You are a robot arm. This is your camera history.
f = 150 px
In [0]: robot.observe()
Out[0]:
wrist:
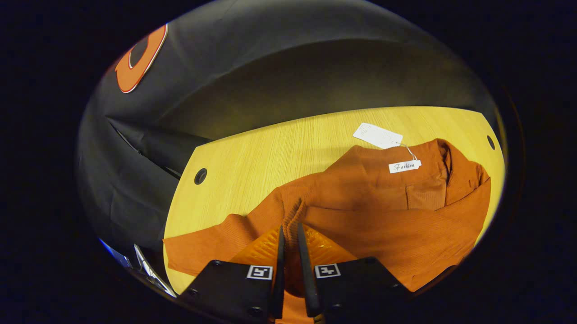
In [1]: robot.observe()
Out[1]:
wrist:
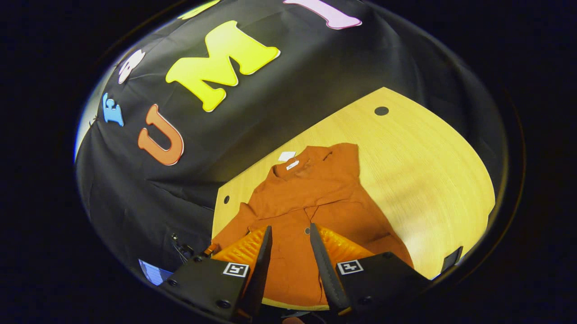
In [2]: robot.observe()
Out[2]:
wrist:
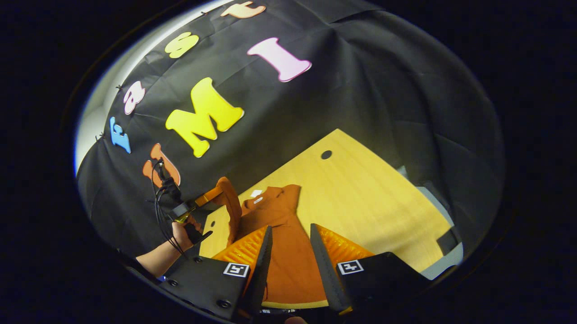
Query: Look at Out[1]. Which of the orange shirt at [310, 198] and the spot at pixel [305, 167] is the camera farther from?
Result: the spot at pixel [305, 167]
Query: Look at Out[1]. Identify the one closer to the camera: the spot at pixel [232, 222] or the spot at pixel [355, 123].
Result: the spot at pixel [355, 123]
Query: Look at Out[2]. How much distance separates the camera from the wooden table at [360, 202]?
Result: around 364 millimeters
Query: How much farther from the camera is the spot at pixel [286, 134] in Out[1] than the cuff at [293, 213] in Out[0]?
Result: 429 millimeters
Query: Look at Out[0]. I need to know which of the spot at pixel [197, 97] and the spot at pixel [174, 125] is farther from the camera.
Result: the spot at pixel [174, 125]
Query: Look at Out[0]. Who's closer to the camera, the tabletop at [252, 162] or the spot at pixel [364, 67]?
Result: the spot at pixel [364, 67]
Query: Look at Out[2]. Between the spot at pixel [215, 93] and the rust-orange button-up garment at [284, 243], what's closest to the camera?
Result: the rust-orange button-up garment at [284, 243]
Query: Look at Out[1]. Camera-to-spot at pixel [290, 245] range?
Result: around 367 millimeters
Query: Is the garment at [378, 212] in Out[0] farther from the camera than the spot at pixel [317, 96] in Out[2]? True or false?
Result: false
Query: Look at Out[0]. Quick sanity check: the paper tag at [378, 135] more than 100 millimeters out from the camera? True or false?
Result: true
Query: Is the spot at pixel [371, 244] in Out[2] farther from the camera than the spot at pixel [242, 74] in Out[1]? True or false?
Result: false
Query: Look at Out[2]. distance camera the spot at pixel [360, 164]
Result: around 467 millimeters
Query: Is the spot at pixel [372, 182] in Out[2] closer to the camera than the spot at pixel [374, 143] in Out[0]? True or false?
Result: false
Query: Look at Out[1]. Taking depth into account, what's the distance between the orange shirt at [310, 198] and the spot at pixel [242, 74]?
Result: around 497 millimeters
